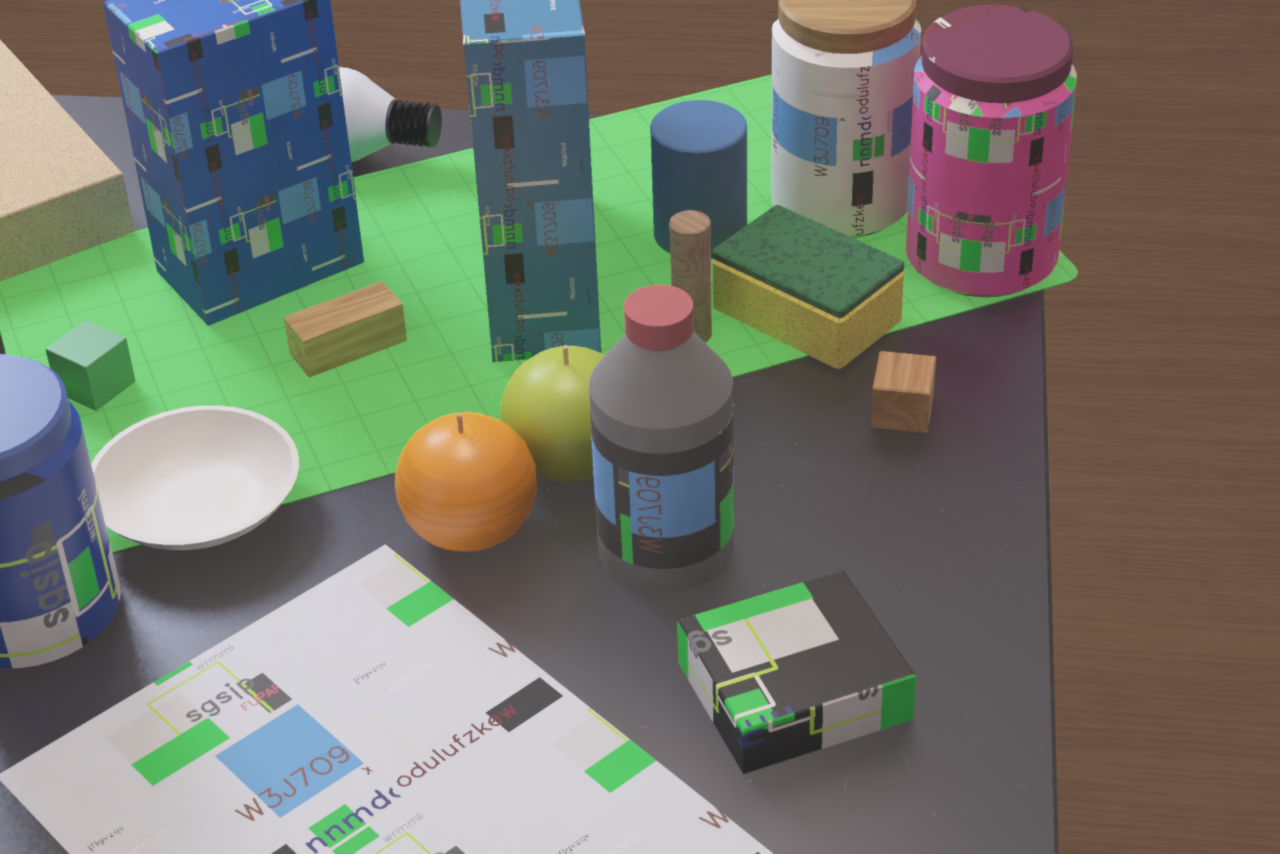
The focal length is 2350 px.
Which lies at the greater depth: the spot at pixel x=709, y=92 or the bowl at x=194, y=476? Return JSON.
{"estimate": "spot at pixel x=709, y=92"}
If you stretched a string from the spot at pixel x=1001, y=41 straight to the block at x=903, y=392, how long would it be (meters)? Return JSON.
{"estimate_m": 0.2}
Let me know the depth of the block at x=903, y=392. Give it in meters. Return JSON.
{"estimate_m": 1.1}
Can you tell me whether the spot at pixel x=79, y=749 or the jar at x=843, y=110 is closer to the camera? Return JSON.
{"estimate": "spot at pixel x=79, y=749"}
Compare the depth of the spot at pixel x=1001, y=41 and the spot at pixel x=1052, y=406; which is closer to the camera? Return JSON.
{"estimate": "spot at pixel x=1001, y=41"}
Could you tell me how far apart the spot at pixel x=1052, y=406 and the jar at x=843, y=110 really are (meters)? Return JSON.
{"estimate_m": 1.1}
